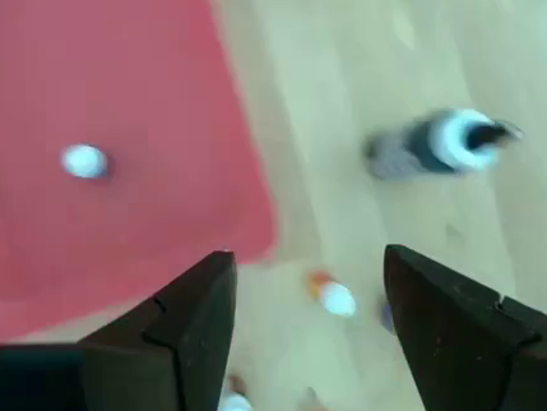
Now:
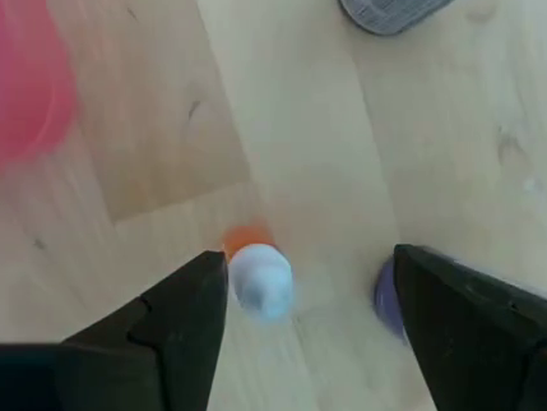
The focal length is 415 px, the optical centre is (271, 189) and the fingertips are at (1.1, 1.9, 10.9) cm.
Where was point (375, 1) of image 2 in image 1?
[385, 171]
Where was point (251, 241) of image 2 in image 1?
[327, 280]
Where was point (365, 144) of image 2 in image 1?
[379, 232]
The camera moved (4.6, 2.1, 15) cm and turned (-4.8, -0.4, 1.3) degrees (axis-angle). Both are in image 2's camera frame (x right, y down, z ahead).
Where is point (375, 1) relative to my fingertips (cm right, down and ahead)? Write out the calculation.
In image 1: (385, 171)
Lens distortion: small
With the camera's turn undone = (385, 171) rotated by (4.8, 0.4, -1.3) degrees = (388, 133)
Shift in y = 133 − 1 = 132 px
Pixels from centre = 133 − 189 = -56 px
Depth = (focal length × move down − pixels from centre × move ahead) ÷ shift = (415 × 2.1 − (-56) × 15) ÷ 132 = (871.5 − (-840)) ÷ 132 = 1711.5 ÷ 132 = 13.0 cm
Right of the camera = (x − centre x) × depth ÷ focal length = (375 − 271) × 13.0 ÷ 415 = 3.3 cm
Down from the camera = (y − centre y) × depth ÷ focal length = (1 − 189) × 13.0 ÷ 415 = -5.9 cm
From the fingertips = (right, down, depth) − fingertips = (3.3, -5.9, 13.0) − (1.1, 1.9, 10.9) = (2.2, -7.8, 2.1) cm
Between the fingers? no
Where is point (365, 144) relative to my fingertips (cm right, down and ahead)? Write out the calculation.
In image 1: (379, 232)
Lens distortion: small
With the camera's turn undone = (379, 232) rotated by (4.8, 0.4, -1.3) degrees = (382, 195)
Shift in y = 195 − 144 = 51 px
Pixels from centre = 195 − 189 = 6 px
Depth = (focal length × move down − pixels from centre × move ahead) ÷ shift = (415 × 2.1 − 6 × 15) ÷ 51 = (871.5 − 90) ÷ 51 = 781.5 ÷ 51 = 15.3 cm
Right of the camera = (x − centre x) × depth ÷ focal length = (365 − 271) × 15.3 ÷ 415 = 3.5 cm
Down from the camera = (y − centre y) × depth ÷ focal length = (144 − 189) × 15.3 ÷ 415 = -1.7 cm
From the fingertips = (right, down, depth) − fingertips = (3.5, -1.7, 15.3) − (1.1, 1.9, 10.9) = (2.4, -3.6, 4.4) cm
Between the fingers? no
